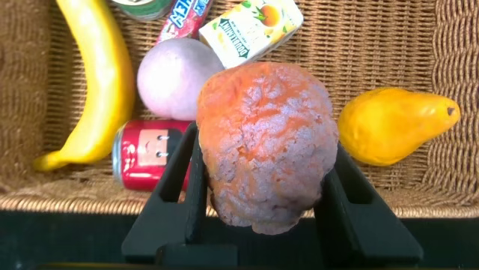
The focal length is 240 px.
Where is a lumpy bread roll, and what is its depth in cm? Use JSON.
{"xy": [263, 142], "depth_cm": 8.4}
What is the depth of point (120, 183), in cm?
17.8
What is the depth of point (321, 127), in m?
0.088
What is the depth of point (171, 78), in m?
0.172
